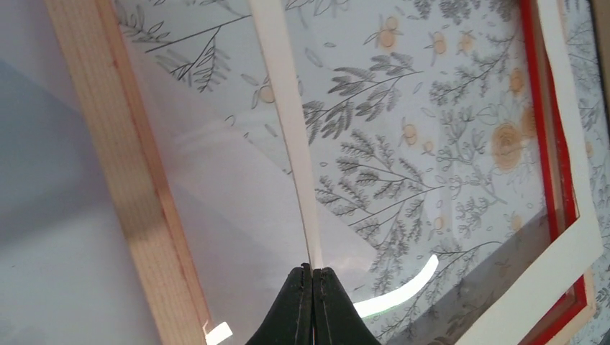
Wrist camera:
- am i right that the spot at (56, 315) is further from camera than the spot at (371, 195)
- no
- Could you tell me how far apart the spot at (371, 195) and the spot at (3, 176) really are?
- 173 millimeters
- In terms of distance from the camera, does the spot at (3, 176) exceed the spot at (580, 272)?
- no
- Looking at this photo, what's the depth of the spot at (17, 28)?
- 117 millimeters
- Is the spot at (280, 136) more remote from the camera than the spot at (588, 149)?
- no
